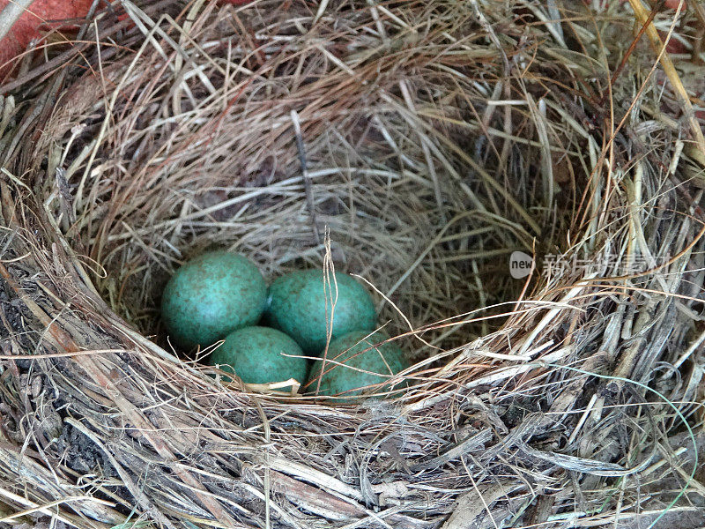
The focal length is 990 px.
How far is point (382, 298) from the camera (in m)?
0.266
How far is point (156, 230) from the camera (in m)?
0.260
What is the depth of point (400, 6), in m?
0.257
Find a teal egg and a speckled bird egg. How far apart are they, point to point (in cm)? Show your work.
Teal egg: pixel (312, 308), depth ≈ 24.1 cm
Speckled bird egg: pixel (212, 299), depth ≈ 23.7 cm
Offset across the image ≈ 2.4 cm
Depth offset = 24.1 - 23.7 = 0.4 cm
Straight-line distance = √(offset across the image² + depth offset²) = √(2.4² + 0.4²) = 2.4 cm
